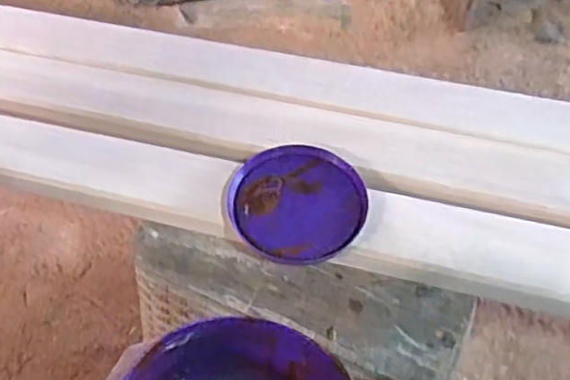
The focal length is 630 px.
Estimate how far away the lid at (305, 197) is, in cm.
51.2
